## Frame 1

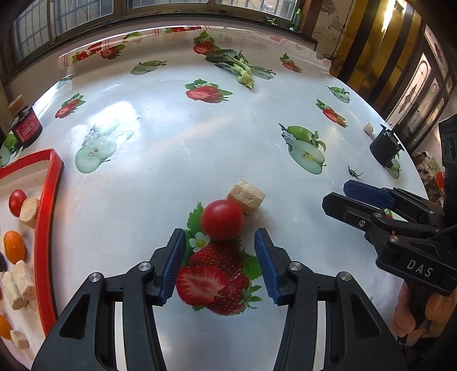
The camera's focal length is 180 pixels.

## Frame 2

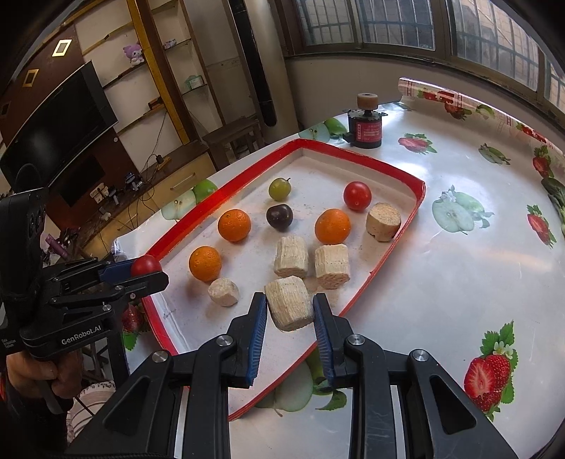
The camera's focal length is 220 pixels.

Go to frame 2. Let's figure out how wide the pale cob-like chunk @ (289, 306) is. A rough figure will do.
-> 1 inch
